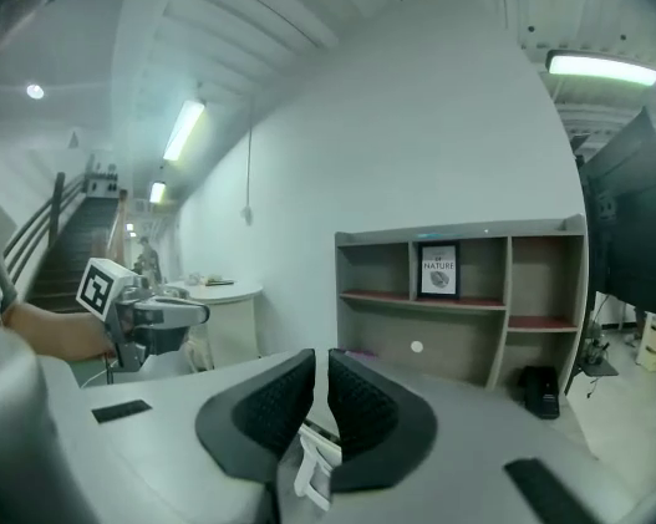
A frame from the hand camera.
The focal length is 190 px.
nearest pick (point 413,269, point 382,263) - Point 413,269
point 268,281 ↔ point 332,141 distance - 104.1 cm
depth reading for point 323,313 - 104.4 cm
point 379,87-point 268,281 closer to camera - Point 379,87
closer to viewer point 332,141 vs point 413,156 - Point 413,156
